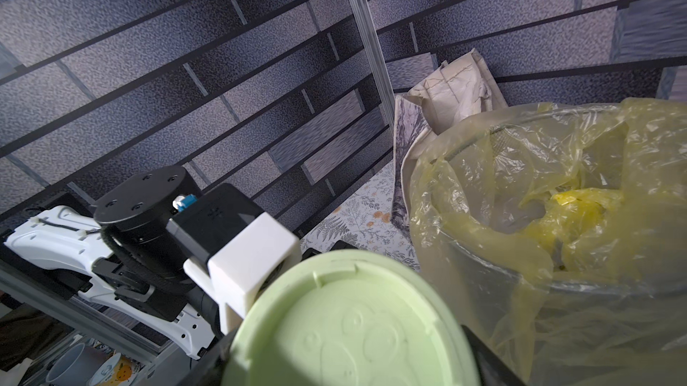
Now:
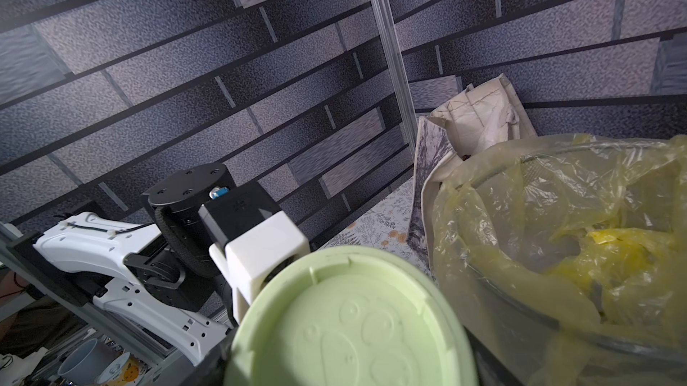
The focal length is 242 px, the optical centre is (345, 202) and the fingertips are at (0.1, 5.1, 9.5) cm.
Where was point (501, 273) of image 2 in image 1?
[470, 235]
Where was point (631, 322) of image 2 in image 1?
[584, 270]
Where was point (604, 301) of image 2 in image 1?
[563, 254]
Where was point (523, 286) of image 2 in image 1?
[489, 245]
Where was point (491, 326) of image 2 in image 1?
[462, 285]
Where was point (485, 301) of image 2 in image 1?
[456, 263]
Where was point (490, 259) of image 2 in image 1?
[461, 225]
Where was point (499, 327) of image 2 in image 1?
[469, 284]
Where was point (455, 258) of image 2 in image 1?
[428, 227]
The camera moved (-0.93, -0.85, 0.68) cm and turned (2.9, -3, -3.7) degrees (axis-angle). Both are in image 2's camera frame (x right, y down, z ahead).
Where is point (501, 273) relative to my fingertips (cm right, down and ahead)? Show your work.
Same point in image 1: (470, 235)
Lens distortion: small
Without the rotation = (470, 235) rotated by (-2.9, 3, 3.7) degrees = (485, 257)
Parallax in x = 485 - 501 = -16 px
Pixels from centre = 485 - 345 = 140 px
Depth = (focal length * move right - pixels from centre * move ahead) / parallax = (242 * (-0.93) - 140 * 0.68) / (-16) = (-225.06 - 95.2) / (-16) = -320.26 / (-16) = 20.0 cm
Right of the camera ≈ 12.8 cm
Down from the camera ≈ 5.4 cm
Offset = (right, down, depth) - fingertips = (12.8, 5.4, 20.0) - (0.1, 5.1, 9.5) = (12.7, 0.3, 10.5) cm
Between the fingers? no
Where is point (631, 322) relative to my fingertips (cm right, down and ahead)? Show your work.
Same point in image 1: (584, 270)
Lens distortion: small
Without the rotation = (584, 270) rotated by (-2.9, 3, 3.7) degrees = (609, 305)
Parallax in x = 609 - 631 = -22 px
Pixels from centre = 609 - 345 = 264 px
Depth = (focal length * move right - pixels from centre * move ahead) / parallax = (242 * (-0.93) - 264 * 0.68) / (-22) = (-225.06 - 179.52) / (-22) = -404.58 / (-22) = 18.4 cm
Right of the camera ≈ 21.9 cm
Down from the camera ≈ 8.6 cm
Offset = (right, down, depth) - fingertips = (21.9, 8.6, 18.4) - (0.1, 5.1, 9.5) = (21.8, 3.5, 8.9) cm
Between the fingers? no
